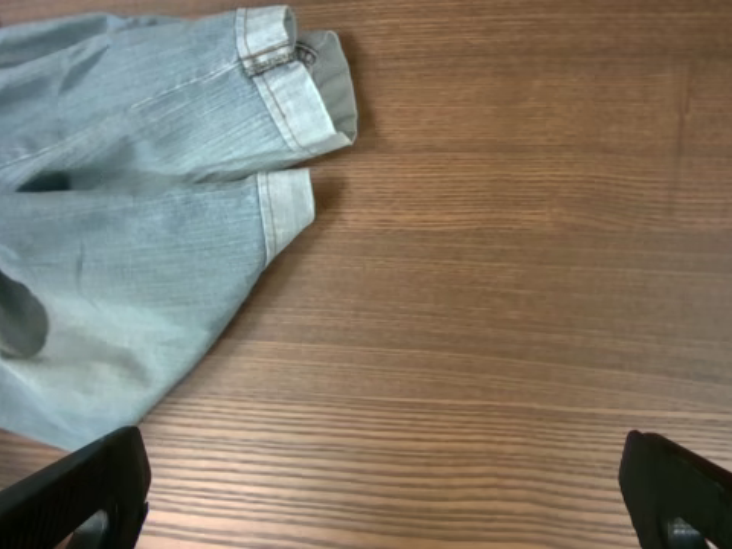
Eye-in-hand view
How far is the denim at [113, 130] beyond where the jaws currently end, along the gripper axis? Around 27.8 centimeters forward.
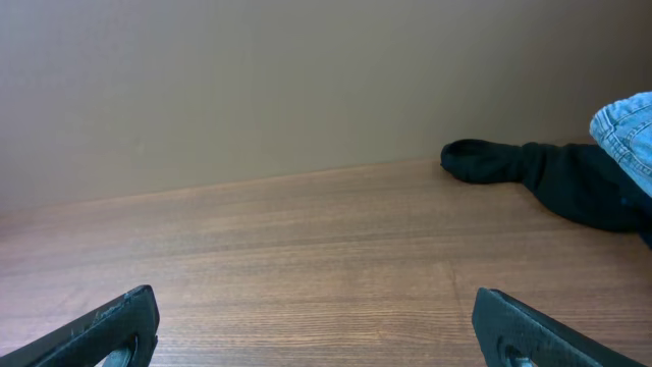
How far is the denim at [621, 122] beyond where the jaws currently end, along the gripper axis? Around 25.1 centimeters forward.
